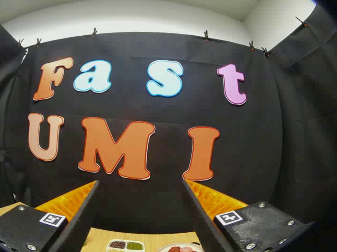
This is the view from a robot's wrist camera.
### I need to know: is the point at (152, 54) nearer the camera than the black cloth booth wall at (138, 206) is? Write 1 for yes and 0 for no.
0

### What distance separates the point at (74, 130) from the camera?
approximately 684 millimeters

### Which lies at the greater depth: the point at (124, 186) or the point at (103, 51)?
the point at (103, 51)

### Less than 1300 millimeters between the lens and the point at (174, 20)? Write 1 for yes and 0 for no.
0

### Give me the range from the camera to the point at (193, 178).
approximately 700 millimeters

### Estimate how far from the lens the point at (216, 190) is.
approximately 706 millimeters

